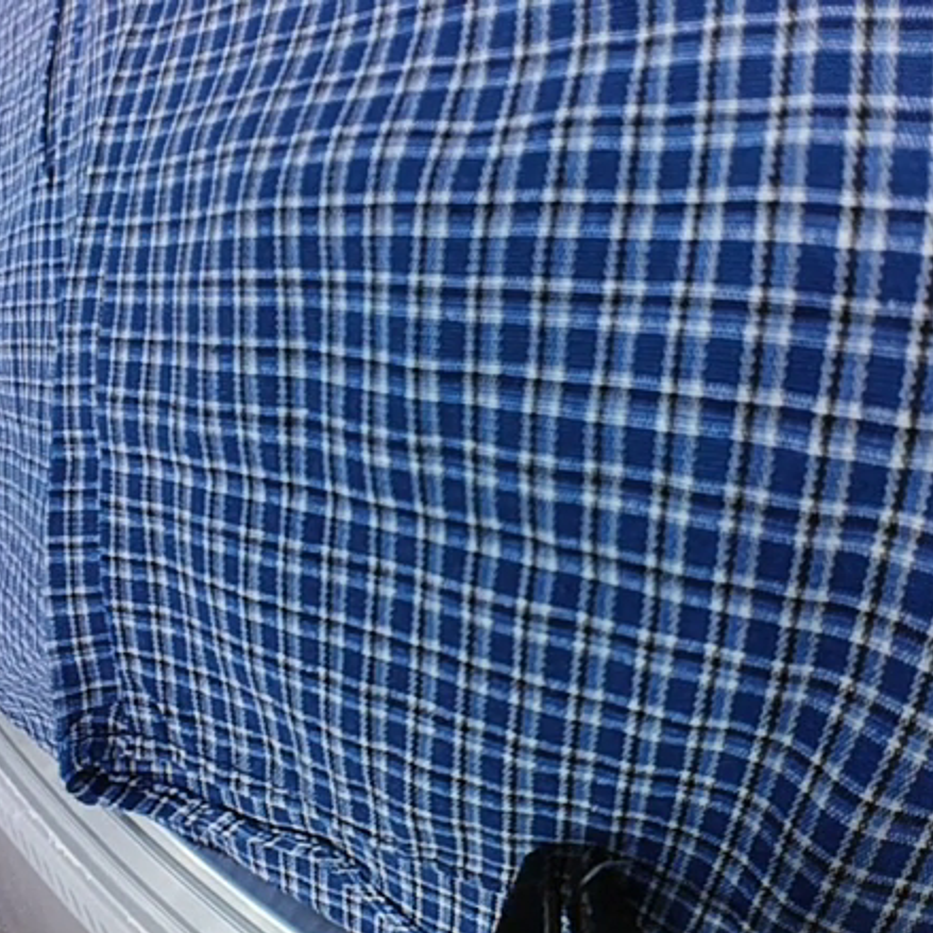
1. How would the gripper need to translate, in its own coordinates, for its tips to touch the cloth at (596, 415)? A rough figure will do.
3 millimetres to the right, 63 millimetres up, 11 millimetres forward
